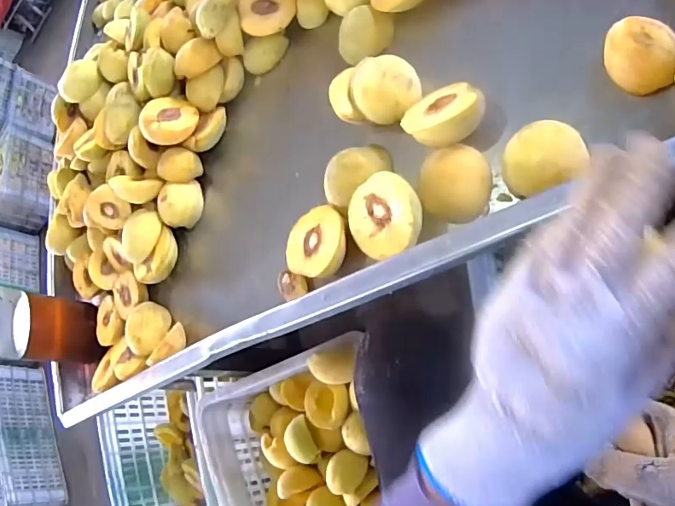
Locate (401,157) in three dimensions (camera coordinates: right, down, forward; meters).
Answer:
(0.062, -0.095, 0.517)

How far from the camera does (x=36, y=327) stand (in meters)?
0.682

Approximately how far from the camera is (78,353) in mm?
755

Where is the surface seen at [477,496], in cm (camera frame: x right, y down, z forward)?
(5.9, 11.3, 21.8)

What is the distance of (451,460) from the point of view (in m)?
0.230

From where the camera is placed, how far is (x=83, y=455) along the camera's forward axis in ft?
5.087

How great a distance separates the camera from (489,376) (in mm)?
231

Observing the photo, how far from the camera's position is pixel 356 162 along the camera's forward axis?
473 mm

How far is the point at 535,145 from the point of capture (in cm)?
36.8

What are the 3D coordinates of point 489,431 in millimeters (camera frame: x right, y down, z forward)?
(67, 82, 224)

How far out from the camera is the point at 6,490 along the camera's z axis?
4.678 ft

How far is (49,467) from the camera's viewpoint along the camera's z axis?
1616 mm
